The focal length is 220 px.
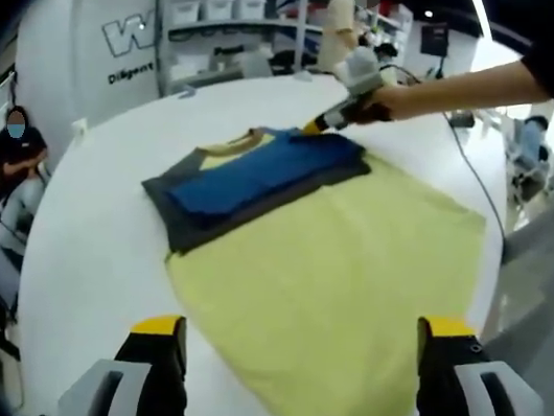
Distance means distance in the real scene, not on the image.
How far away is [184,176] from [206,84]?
82.08 inches

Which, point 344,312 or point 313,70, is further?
point 313,70

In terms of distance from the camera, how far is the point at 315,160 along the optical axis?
331 millimetres

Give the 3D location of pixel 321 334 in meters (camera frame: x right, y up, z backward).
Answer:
(0.033, -0.098, -0.150)

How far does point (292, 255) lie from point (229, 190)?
11.7 centimetres

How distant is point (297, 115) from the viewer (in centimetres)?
53.1

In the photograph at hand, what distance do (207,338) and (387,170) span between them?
343 mm

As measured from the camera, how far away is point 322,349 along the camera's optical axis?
0.463ft

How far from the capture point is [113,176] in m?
0.340

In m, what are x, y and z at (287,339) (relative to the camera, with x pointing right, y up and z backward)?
(0.006, -0.100, -0.149)

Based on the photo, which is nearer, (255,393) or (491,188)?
(255,393)

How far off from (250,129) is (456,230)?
0.397 m

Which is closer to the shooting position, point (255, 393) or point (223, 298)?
point (255, 393)

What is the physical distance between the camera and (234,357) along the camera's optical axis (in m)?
0.138

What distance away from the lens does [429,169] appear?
35.4cm

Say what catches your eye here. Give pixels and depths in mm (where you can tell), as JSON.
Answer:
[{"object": "yellow template", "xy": [339, 296], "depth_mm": 176}, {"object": "seated person", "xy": [8, 155]}, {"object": "garment", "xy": [259, 175], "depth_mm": 299}, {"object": "white table", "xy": [99, 254]}]

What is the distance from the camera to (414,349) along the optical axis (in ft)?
0.430

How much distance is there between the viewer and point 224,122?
0.492 metres
